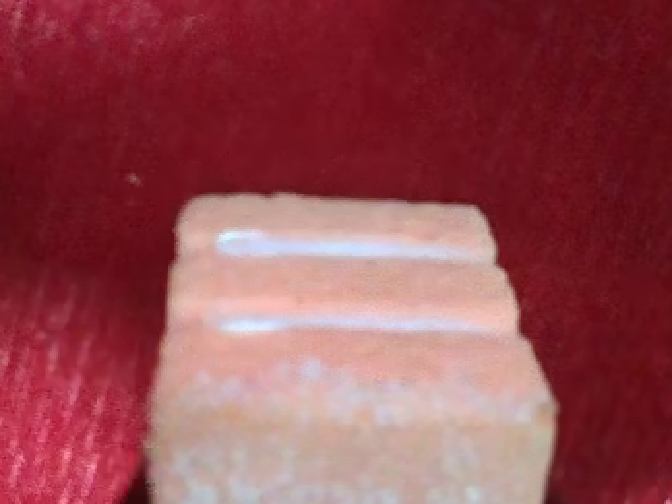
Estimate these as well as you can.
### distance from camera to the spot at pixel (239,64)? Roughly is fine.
10cm.

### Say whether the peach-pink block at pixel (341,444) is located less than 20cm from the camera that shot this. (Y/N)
Y.

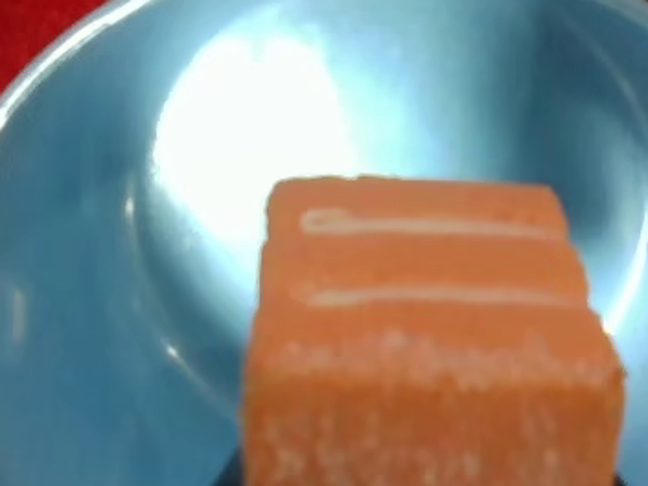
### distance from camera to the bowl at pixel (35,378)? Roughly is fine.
17cm.

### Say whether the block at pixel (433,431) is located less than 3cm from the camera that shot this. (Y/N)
N.

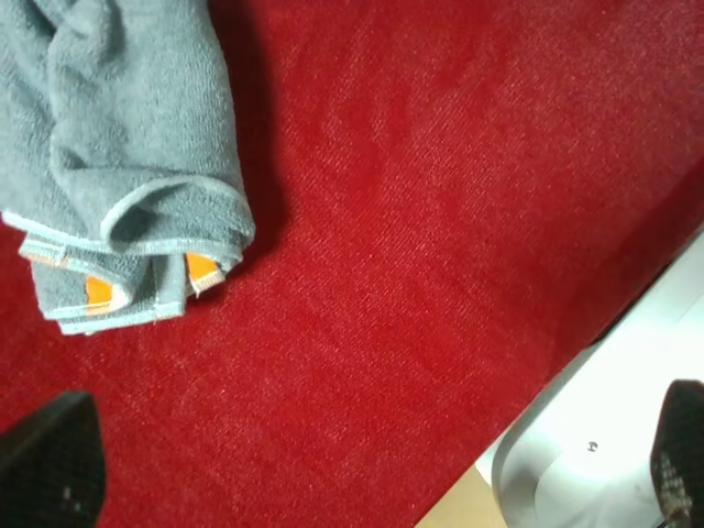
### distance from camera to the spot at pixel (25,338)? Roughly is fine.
40cm.

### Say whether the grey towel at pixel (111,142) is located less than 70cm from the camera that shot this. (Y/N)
Y.

